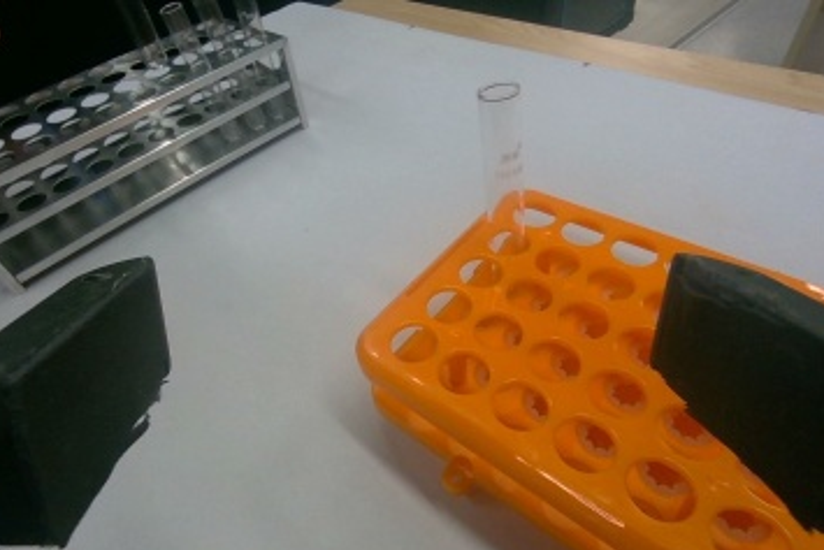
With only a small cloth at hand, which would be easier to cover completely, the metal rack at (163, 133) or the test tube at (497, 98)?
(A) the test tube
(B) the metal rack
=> A
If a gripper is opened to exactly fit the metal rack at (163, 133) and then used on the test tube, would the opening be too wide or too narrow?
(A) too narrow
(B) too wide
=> B
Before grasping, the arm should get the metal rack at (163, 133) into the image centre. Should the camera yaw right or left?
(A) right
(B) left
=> B
